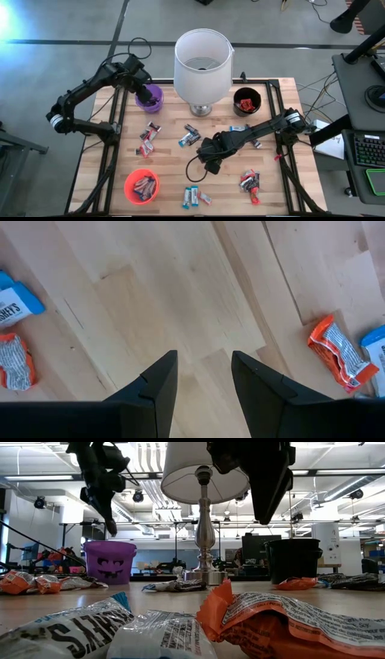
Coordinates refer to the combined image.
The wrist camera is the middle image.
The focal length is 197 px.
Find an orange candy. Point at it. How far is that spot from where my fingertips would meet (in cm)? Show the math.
Where the fingertips would meet: pixel (210, 361), depth ≈ 10.9 cm
Orange candy: pixel (337, 354), depth ≈ 20.1 cm
Forward = object depth − fingertip depth = 20.1 − 10.9 = 9.2 cm
Right of the fingertips ≈ 14.1 cm
Down from the fingertips ≈ 0.9 cm
Total distance = √(forward² + right² + down²) = √(9.2² + 14.1² + 0.9²) = 16.9 cm
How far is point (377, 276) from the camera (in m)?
0.201
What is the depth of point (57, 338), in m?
0.208
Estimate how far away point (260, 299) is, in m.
0.204
